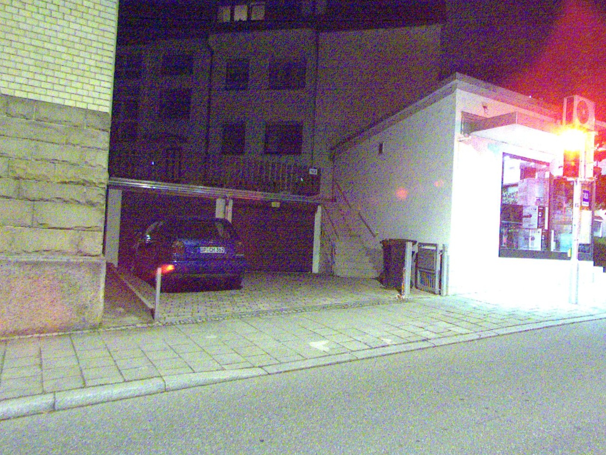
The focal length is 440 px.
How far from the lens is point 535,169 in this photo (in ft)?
36.1

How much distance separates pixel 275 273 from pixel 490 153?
225 inches

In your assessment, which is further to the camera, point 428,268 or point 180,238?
point 428,268

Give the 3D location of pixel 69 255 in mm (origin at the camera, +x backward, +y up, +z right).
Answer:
(-5438, -332, -2865)

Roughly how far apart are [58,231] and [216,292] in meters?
3.29

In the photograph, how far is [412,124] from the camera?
10551 mm

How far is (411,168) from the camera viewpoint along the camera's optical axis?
10.5 meters

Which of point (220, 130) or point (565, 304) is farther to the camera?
point (220, 130)

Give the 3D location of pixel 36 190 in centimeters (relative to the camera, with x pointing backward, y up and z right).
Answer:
(-527, 43, -317)

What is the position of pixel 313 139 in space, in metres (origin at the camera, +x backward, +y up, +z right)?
(-17.62, 3.36, 0.41)

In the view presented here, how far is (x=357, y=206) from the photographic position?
45.0ft

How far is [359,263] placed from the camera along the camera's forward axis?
41.3ft

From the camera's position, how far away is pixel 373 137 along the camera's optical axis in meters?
12.9

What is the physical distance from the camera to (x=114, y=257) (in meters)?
11.9

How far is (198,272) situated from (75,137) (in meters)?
3.31

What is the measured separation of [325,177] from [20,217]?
1310 cm

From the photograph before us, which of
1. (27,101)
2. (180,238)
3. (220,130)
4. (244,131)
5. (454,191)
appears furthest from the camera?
(220,130)

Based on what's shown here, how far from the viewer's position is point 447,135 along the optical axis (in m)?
9.03

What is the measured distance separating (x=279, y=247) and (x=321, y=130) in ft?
19.8

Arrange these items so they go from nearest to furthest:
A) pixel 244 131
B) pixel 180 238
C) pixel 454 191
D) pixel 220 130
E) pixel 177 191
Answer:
pixel 180 238, pixel 454 191, pixel 177 191, pixel 244 131, pixel 220 130

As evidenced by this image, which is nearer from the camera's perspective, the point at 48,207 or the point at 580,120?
the point at 48,207

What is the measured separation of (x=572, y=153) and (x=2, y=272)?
9.37 m

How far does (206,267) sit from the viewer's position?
815cm
